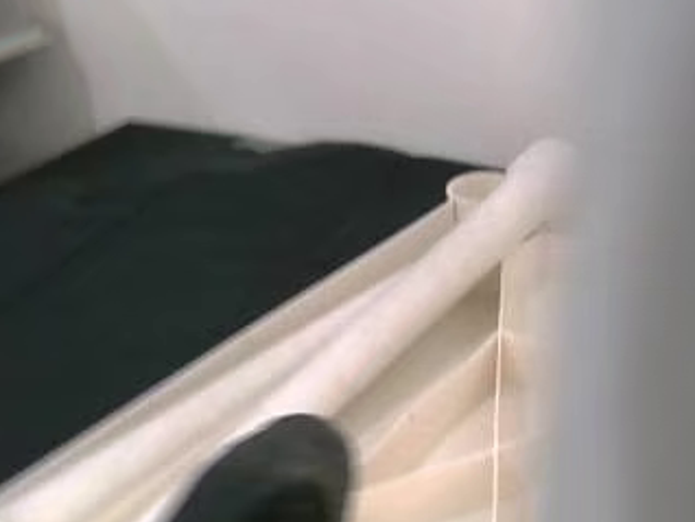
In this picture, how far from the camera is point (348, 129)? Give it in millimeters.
838 mm
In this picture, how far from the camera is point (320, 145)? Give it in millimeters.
804 mm
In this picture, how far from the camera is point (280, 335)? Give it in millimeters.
467 mm
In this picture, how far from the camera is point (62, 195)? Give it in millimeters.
779 mm
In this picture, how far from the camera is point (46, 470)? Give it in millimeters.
392 mm
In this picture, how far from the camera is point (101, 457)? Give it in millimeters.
403 mm
